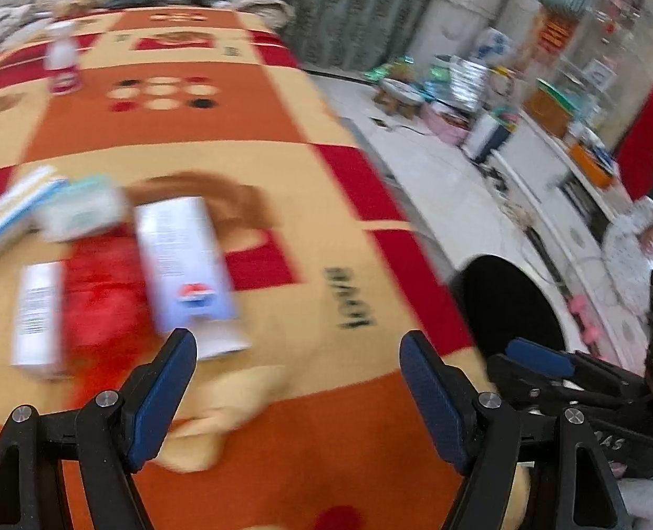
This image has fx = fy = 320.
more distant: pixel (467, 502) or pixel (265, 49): Pixel (265, 49).
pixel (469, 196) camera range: 148.0 centimetres.
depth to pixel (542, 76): 146.7 centimetres.
